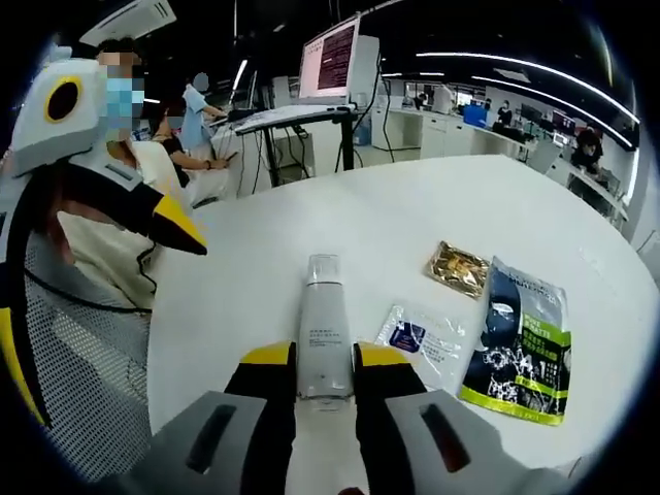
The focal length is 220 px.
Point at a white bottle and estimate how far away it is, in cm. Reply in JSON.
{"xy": [322, 325], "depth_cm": 11.7}
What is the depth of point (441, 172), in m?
0.42
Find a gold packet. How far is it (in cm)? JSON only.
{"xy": [459, 267], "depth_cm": 19.3}
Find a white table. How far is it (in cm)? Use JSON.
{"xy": [433, 222], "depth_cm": 26.4}
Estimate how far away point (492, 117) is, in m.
1.69
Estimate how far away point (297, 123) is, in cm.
41.9
